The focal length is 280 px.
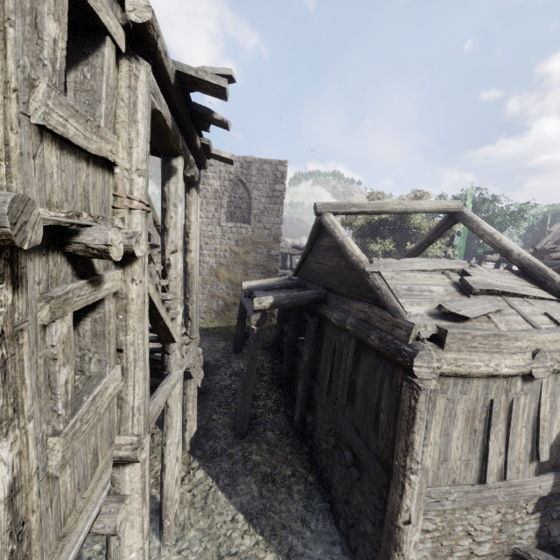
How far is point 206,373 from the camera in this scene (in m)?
12.1

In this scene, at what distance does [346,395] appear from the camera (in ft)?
22.1

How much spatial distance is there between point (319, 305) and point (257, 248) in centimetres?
1004

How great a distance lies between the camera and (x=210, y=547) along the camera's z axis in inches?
249

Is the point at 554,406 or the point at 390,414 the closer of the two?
the point at 390,414

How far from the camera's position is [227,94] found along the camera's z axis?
4.61 meters

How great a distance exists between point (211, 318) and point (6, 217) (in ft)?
58.4

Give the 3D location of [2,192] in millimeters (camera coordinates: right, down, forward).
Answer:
(-1522, -477, 1534)

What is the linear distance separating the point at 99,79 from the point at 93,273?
2119mm

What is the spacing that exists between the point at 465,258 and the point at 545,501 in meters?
30.4

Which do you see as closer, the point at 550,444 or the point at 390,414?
the point at 390,414

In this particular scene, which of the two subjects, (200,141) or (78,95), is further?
(200,141)

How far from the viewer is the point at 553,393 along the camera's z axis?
5.58 metres

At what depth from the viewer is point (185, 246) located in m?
8.23

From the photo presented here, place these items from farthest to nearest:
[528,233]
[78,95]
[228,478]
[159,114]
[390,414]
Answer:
[528,233]
[228,478]
[390,414]
[159,114]
[78,95]

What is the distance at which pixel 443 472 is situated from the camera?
16.8ft

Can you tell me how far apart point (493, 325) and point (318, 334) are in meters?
4.83

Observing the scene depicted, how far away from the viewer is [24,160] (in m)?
2.04

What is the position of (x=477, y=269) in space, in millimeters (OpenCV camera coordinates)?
(5178, -264, 7348)

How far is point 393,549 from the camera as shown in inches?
187

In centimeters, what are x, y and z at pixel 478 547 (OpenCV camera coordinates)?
(382, 515, 539)

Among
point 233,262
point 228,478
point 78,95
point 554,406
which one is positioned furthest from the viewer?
point 233,262

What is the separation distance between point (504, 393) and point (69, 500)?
679cm
